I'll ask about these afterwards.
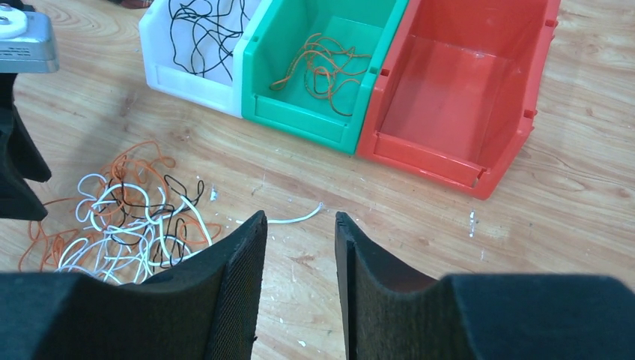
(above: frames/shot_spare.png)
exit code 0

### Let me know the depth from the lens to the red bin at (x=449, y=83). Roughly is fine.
Approximately 34 cm

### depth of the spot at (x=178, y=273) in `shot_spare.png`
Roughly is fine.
Approximately 8 cm

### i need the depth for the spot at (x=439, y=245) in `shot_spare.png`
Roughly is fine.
Approximately 29 cm

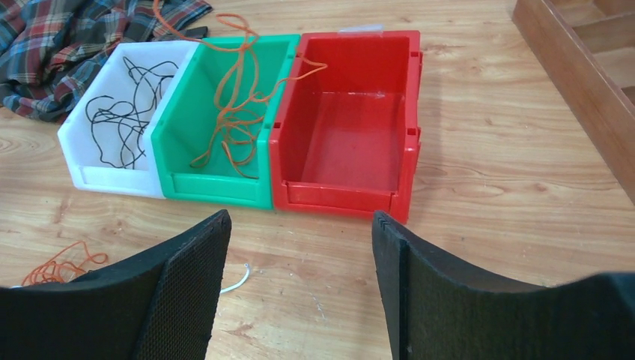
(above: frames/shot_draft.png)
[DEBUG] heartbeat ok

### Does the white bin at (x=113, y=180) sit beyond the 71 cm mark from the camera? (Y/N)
N

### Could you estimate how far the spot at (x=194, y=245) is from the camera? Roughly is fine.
Approximately 10 cm

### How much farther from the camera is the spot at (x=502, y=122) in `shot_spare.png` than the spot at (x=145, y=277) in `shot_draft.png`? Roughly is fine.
20 cm

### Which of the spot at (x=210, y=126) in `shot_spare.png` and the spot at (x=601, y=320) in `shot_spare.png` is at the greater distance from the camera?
The spot at (x=210, y=126) in `shot_spare.png`

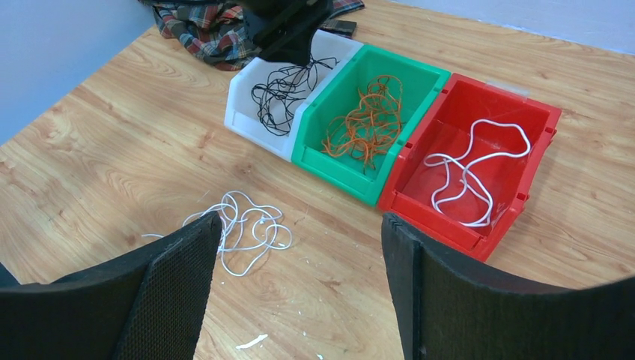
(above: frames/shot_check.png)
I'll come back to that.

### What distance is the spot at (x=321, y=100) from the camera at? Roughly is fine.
Approximately 39 cm

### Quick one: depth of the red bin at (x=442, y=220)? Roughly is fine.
Approximately 33 cm

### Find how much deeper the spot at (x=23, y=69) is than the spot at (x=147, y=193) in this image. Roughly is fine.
Approximately 11 cm

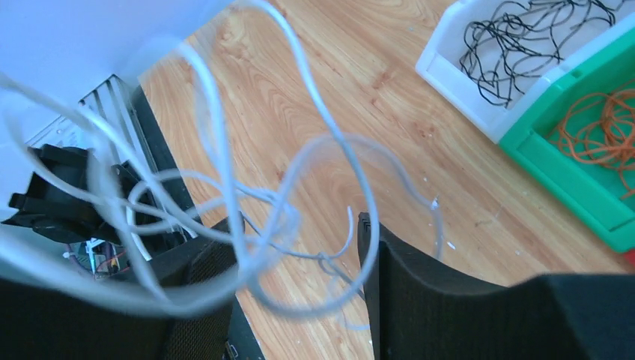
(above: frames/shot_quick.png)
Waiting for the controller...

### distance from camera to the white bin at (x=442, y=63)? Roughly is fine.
Approximately 33 cm

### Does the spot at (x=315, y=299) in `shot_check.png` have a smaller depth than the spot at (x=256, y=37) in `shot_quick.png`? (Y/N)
Y

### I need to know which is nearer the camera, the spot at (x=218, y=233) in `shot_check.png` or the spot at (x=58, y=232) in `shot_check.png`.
The spot at (x=218, y=233) in `shot_check.png`

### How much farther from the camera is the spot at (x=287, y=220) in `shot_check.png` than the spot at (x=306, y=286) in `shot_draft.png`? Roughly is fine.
11 cm

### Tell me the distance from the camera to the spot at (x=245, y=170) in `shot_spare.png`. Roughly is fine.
Approximately 34 cm

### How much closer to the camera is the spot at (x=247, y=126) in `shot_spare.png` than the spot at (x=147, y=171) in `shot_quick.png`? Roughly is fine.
10 cm

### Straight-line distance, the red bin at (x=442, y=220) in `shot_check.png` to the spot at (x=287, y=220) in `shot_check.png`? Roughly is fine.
Approximately 18 cm

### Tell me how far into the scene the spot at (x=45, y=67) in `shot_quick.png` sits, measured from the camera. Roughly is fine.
Approximately 52 cm

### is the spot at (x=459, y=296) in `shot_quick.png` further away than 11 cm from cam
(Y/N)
N

